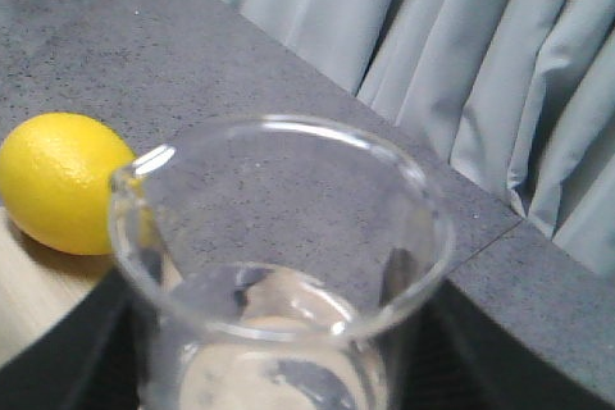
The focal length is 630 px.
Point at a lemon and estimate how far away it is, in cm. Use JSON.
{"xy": [64, 180], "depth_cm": 29.5}
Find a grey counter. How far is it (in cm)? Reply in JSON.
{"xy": [122, 35], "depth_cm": 59.9}
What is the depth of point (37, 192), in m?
0.296
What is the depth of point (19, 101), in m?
0.458
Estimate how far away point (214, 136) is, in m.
0.113
